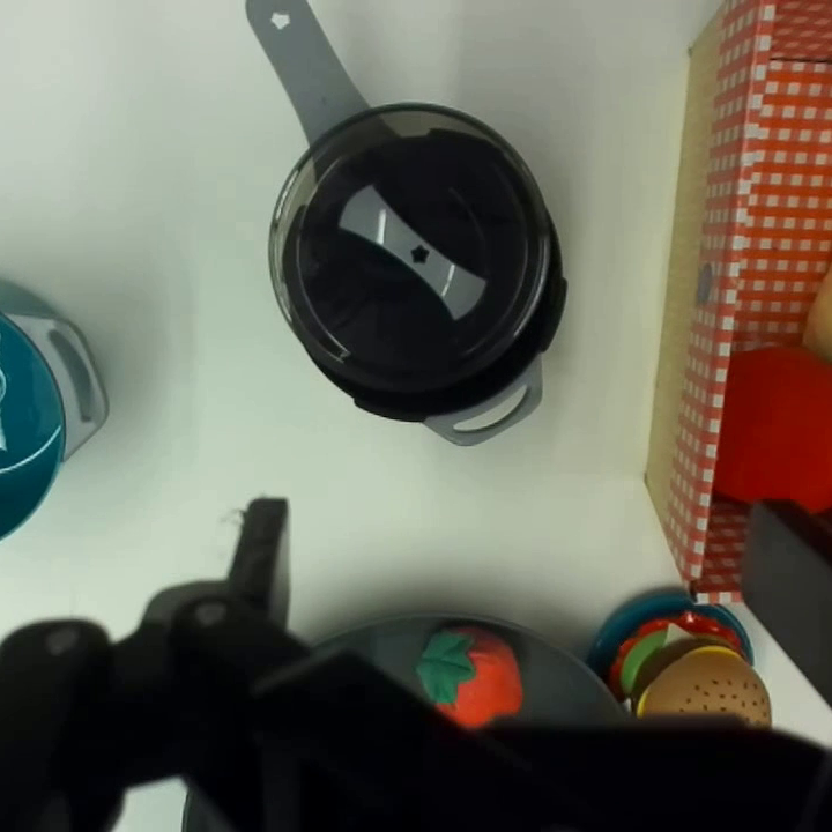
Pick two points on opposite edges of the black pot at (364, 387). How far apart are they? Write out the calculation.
True span ≈ 11.0 cm
Edges: (269, 230), (547, 207)
Apparent span = √((547 − 269)² + (230 − 207)²) = 279 px
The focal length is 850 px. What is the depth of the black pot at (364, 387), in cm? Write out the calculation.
Depth = focal length × true span / apparent span = 850 × 11.0 / 279 = 33.5 cm
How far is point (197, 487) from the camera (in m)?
0.44
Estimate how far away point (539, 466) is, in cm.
45.4
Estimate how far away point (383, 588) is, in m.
0.46
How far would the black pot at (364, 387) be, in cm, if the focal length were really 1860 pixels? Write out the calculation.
Depth = focal length × true span / apparent span = 1860 × 11.0 / 279 = 73.3 cm
